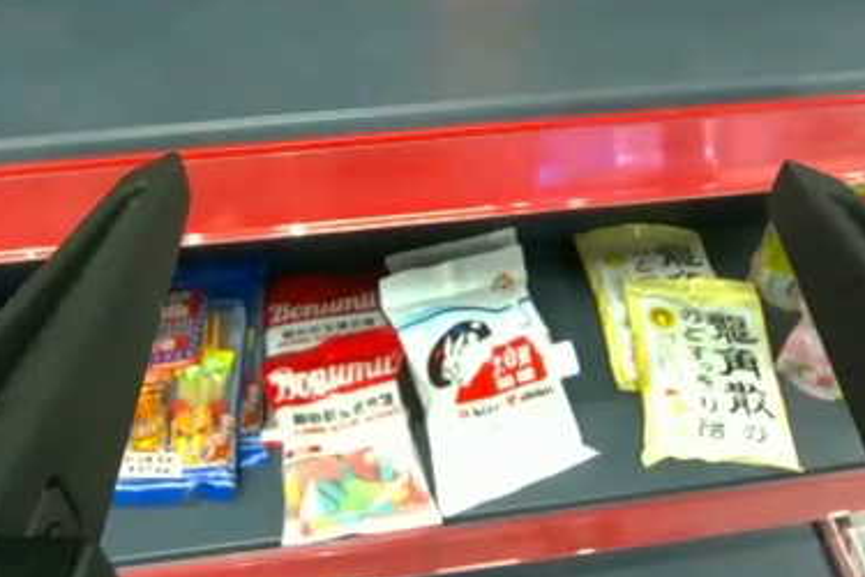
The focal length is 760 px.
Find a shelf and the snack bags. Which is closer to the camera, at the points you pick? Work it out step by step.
Shelf: pixel (381, 45), depth ≈ 35.9 cm
Snack bags: pixel (464, 402), depth ≈ 65.6 cm
Comparison: 35.9 < 65.6
Answer: shelf
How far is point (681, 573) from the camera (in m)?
0.97
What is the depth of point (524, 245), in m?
0.81
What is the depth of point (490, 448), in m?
0.64
